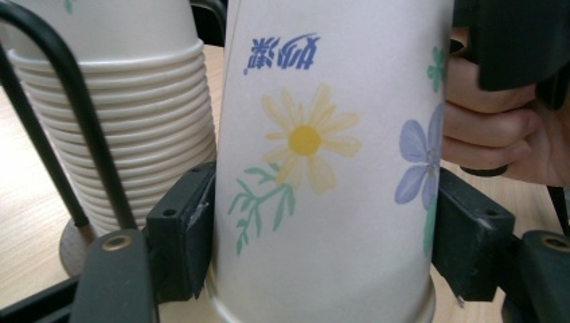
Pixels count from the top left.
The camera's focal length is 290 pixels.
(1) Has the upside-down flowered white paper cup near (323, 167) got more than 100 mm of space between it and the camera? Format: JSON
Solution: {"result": false}
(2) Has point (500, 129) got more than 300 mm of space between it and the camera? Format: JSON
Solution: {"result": false}
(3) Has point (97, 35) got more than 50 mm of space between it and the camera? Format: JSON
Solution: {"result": true}
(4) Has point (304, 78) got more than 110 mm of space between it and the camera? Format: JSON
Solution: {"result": false}
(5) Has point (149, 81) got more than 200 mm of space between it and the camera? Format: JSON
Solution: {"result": false}
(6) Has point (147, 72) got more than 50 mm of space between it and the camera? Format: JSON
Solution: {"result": true}
